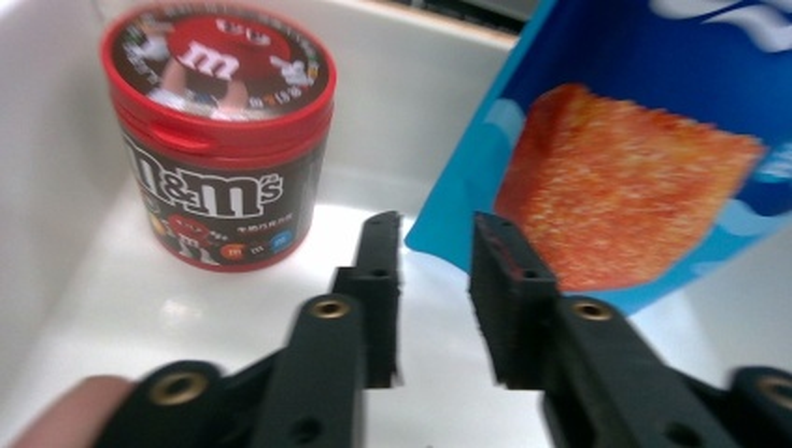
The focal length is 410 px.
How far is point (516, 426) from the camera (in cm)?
15.1
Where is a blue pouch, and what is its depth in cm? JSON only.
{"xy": [645, 140], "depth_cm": 11.0}
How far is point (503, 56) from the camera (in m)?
0.159
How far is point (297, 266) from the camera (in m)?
0.167
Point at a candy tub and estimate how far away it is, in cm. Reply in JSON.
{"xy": [219, 140], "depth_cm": 10.5}
